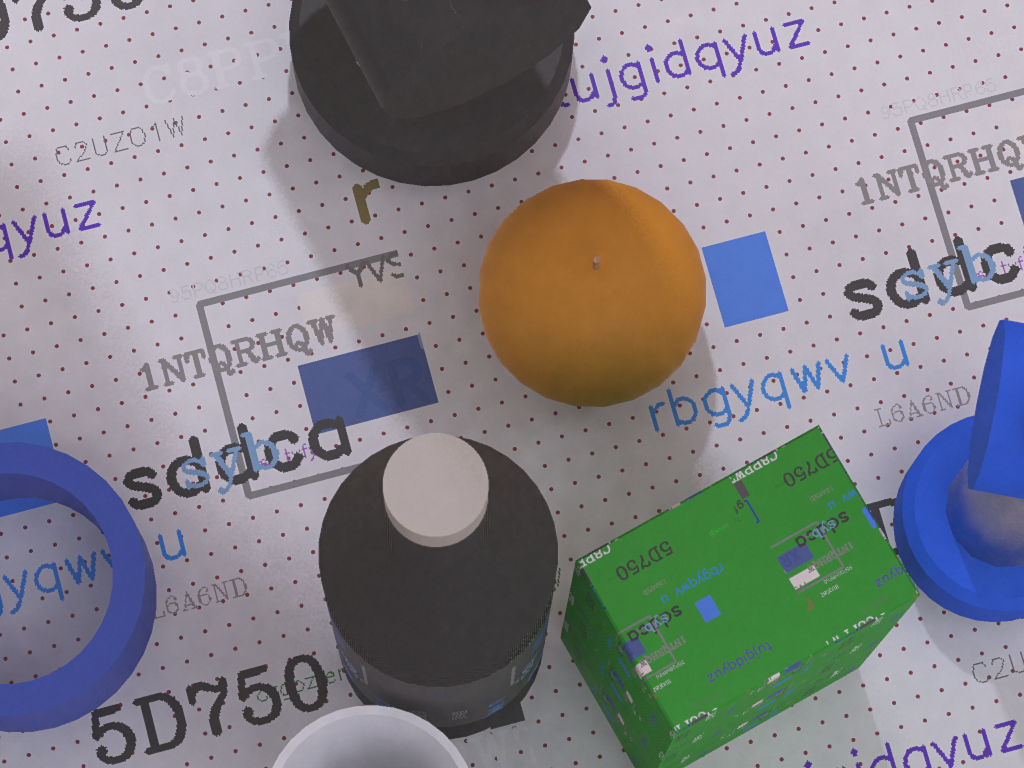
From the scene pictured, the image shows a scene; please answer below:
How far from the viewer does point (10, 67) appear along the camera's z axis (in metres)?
1.309

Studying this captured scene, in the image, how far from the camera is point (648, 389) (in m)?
1.246

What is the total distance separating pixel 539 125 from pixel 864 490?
0.600 feet

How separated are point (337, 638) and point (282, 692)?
113 mm

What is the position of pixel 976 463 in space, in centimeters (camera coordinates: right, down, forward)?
(14.8, 2.5, 108.8)

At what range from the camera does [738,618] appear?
1091 millimetres

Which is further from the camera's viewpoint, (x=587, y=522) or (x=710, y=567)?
(x=587, y=522)

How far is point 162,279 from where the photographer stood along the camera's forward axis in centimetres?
129.2

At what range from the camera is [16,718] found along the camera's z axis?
3.982ft

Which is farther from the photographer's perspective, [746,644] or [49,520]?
[49,520]

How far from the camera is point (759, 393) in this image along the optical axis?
4.218 ft

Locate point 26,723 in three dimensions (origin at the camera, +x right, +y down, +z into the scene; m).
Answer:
(-0.174, 0.122, 1.230)

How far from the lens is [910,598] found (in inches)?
43.03

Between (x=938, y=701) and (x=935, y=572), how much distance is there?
0.178 ft

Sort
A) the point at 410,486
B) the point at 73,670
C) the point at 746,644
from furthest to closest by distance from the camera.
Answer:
1. the point at 73,670
2. the point at 746,644
3. the point at 410,486

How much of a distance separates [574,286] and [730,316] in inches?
3.86

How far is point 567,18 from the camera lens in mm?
1192

